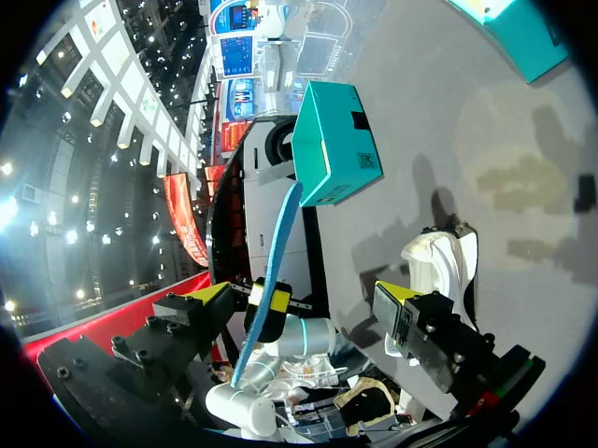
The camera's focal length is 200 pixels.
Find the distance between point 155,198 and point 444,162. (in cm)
750.0 cm
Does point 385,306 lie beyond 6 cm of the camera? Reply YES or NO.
YES
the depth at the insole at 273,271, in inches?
7.3 in
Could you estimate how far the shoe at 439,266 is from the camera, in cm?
20.6 cm
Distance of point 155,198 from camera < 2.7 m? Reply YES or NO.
NO
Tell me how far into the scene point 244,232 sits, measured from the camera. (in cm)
271.0 cm
